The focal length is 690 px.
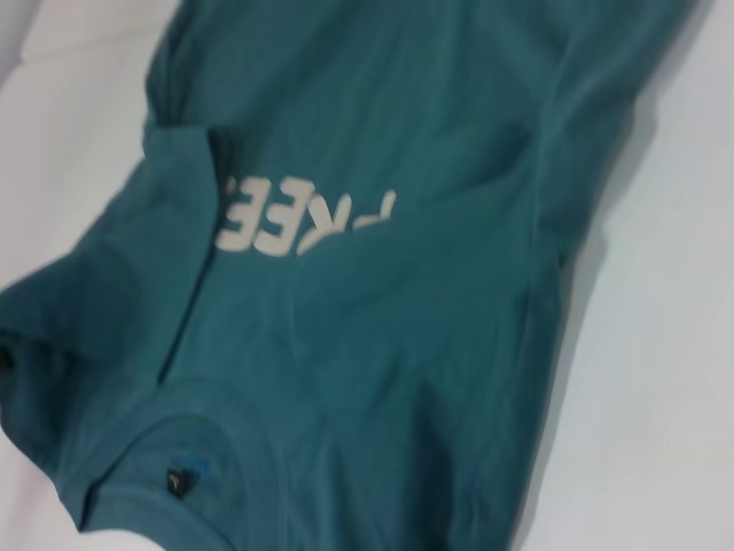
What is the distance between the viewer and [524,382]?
304 millimetres

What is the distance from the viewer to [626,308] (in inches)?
11.70

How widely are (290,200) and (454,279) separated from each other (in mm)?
148

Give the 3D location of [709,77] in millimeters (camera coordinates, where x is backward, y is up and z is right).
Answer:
(-314, 90, 150)

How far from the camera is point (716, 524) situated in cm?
25.0

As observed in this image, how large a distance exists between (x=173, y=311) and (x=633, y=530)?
0.32 metres

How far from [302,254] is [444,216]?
9.4 centimetres

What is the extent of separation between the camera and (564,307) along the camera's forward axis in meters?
0.31

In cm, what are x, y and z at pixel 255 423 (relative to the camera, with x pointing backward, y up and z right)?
(-39.3, -8.2, -6.7)

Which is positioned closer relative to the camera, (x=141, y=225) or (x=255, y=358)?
(x=255, y=358)

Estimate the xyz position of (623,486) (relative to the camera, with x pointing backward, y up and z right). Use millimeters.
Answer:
(-273, -81, 97)

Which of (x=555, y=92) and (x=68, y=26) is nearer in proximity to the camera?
(x=555, y=92)

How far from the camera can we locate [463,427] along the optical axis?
31.6cm

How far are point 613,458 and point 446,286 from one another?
0.377ft

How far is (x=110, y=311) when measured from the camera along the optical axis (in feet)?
1.69

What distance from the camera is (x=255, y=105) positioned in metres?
0.50

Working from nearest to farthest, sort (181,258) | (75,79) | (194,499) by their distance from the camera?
(194,499)
(181,258)
(75,79)

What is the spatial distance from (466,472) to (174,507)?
190mm

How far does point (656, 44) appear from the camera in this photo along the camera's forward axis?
33.6 centimetres

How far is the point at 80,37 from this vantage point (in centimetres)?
76.0

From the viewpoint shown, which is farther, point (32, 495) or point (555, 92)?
point (32, 495)

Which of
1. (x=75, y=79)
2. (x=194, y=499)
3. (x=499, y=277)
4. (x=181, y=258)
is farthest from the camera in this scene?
(x=75, y=79)
